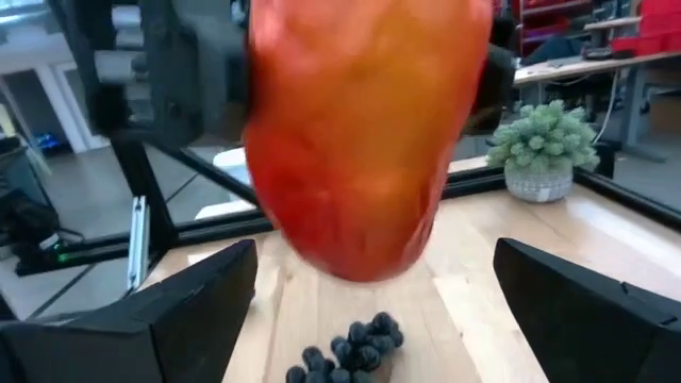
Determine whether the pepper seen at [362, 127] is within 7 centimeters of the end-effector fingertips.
yes

